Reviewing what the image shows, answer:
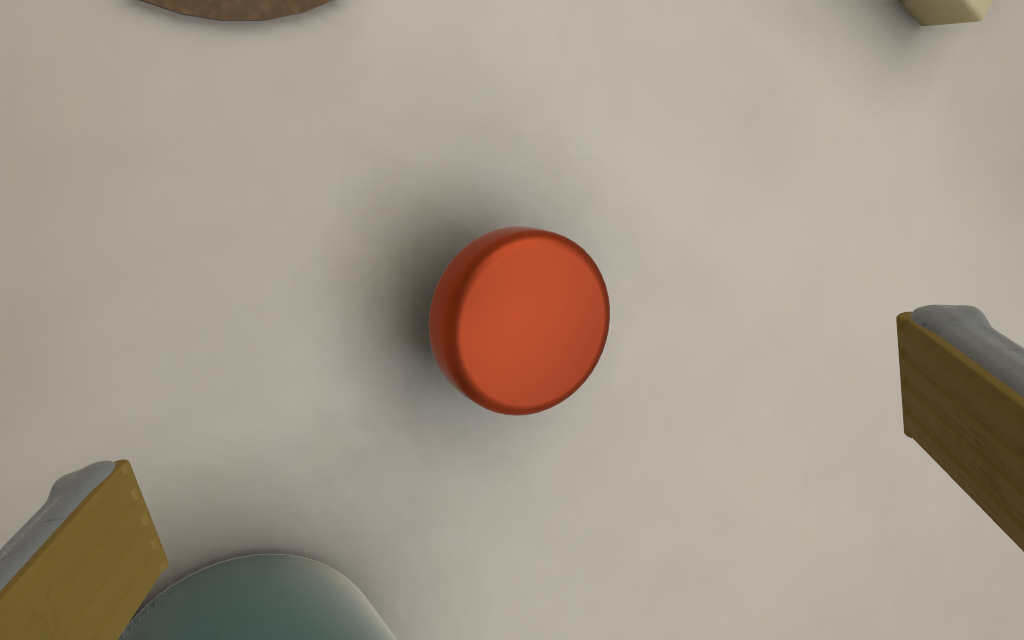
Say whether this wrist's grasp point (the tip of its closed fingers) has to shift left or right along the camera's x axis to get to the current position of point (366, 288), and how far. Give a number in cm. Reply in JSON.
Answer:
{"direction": "left", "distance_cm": 4.2}

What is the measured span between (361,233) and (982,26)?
10.36 inches

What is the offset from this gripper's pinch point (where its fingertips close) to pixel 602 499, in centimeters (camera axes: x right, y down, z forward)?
(3.1, 3.9, 14.1)

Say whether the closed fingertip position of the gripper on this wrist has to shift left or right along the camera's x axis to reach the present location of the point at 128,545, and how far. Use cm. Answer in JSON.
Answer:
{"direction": "left", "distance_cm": 7.1}

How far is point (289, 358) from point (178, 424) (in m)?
0.034

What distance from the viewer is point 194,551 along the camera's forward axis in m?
0.248

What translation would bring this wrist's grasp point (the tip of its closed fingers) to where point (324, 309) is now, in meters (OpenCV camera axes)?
(-0.053, -0.026, 0.080)

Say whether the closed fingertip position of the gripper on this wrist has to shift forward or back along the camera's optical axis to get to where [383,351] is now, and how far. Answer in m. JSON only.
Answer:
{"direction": "forward", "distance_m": 0.091}

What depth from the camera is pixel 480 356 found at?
237mm

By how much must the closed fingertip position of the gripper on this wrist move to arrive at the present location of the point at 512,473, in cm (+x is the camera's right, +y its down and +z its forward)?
(0.0, 2.7, 12.1)

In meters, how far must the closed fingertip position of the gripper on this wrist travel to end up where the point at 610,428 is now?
0.141

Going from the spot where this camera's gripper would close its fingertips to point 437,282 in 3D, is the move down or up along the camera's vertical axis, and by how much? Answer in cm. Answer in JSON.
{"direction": "up", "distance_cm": 3.4}

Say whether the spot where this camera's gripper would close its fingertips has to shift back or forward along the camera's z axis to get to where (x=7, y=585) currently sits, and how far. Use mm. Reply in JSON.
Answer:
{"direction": "back", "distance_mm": 36}

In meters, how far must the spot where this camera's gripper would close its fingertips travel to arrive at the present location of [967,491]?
0.078

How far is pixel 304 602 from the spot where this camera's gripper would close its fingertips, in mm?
92

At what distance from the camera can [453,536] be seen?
0.941 feet

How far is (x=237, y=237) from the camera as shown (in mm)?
236

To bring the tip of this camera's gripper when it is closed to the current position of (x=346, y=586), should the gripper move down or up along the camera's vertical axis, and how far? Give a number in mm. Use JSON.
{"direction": "down", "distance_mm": 52}

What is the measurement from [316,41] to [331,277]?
2.47 inches

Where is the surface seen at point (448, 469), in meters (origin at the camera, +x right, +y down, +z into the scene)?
(-0.020, 0.047, 0.281)
